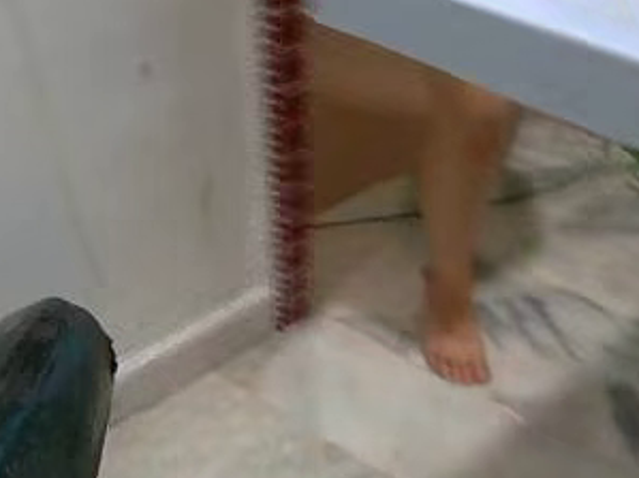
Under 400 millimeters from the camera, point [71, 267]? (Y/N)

N

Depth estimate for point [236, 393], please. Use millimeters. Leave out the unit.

1192

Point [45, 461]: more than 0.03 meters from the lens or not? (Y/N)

Y

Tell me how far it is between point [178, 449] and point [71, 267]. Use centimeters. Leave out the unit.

28.6

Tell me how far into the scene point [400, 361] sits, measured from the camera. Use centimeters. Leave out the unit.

125.2

